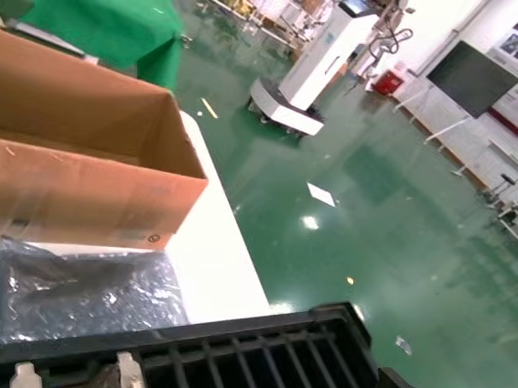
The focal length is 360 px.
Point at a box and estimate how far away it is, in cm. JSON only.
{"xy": [116, 171], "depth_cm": 44.3}
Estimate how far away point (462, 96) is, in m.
6.245
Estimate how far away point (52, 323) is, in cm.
42.3
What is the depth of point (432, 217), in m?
4.189
